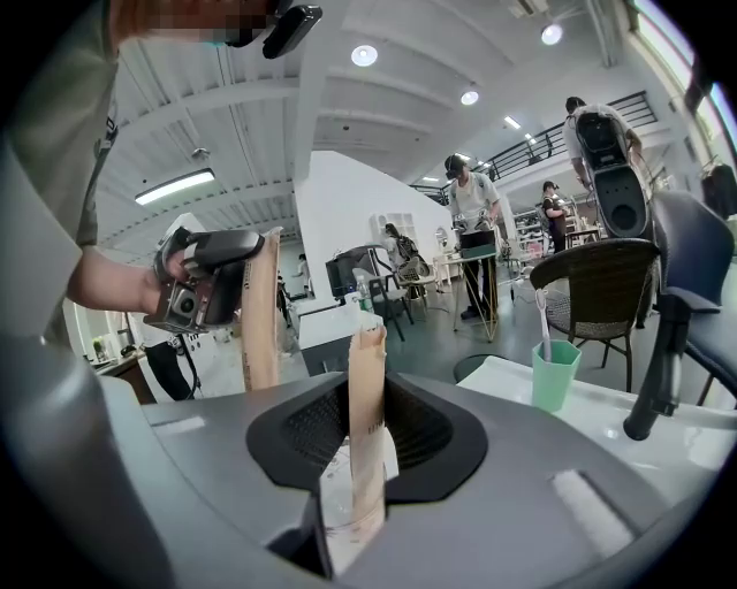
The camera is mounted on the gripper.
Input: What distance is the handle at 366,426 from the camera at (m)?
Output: 0.08
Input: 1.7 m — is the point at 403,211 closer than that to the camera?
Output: no
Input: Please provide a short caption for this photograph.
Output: Wide-angle gripper view of a busy indoor workspace
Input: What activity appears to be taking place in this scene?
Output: People operating or testing hand-held camera grippers
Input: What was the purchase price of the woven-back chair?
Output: The price of the chair cannot be determined from the photograph.
